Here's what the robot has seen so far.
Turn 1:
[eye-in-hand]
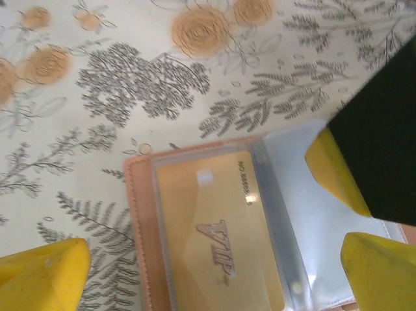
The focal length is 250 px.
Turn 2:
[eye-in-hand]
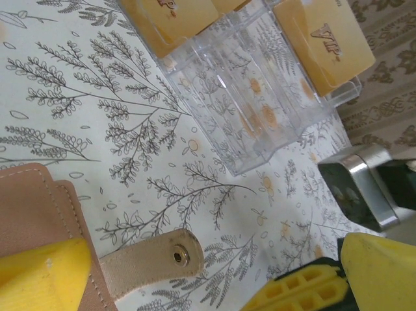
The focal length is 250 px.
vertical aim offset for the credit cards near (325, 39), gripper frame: up 6.8 cm
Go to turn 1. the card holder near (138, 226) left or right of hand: left
